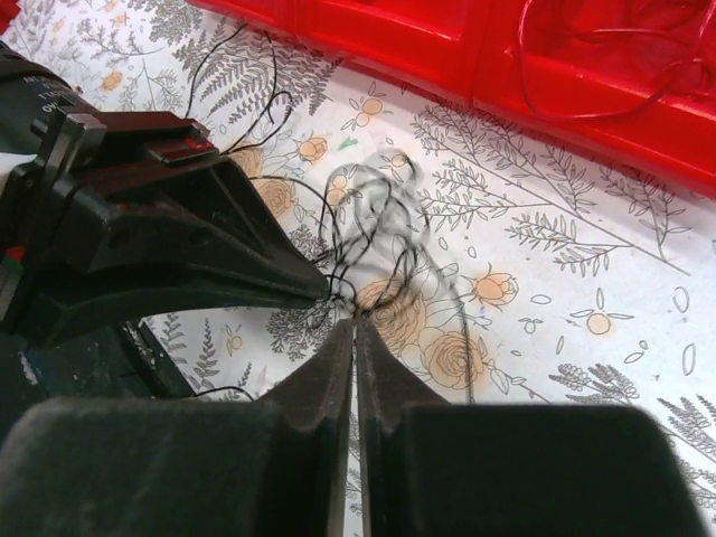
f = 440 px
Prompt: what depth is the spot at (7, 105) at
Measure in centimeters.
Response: about 14.3cm

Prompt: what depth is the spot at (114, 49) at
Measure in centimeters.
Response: about 37.8cm

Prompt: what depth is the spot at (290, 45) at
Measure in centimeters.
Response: about 30.3cm

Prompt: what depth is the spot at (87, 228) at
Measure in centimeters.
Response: about 12.3cm

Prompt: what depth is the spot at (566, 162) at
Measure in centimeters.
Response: about 21.4cm

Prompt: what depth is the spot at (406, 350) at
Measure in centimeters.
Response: about 21.7cm

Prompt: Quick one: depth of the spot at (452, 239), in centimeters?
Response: about 22.4cm

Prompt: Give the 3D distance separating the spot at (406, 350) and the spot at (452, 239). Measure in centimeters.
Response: about 6.1cm

